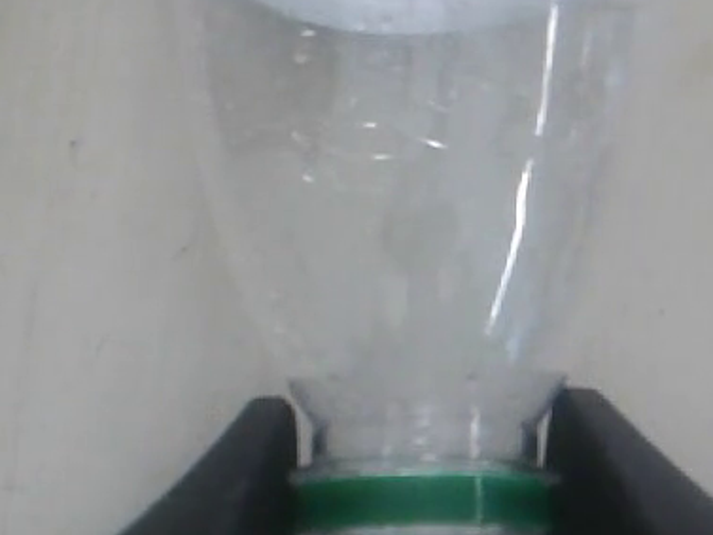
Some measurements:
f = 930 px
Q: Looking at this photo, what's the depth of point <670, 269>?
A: Estimated at 0.155 m.
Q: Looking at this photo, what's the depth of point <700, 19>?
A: Estimated at 0.170 m.
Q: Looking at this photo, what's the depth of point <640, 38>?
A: Estimated at 0.169 m.
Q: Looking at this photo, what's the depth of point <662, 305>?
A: Estimated at 0.153 m.
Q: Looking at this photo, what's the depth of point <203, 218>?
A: Estimated at 0.173 m.
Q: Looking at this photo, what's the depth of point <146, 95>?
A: Estimated at 0.180 m.
